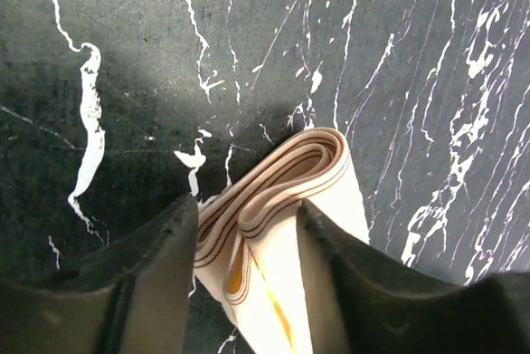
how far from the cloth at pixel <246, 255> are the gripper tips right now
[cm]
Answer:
around 2.0 centimetres
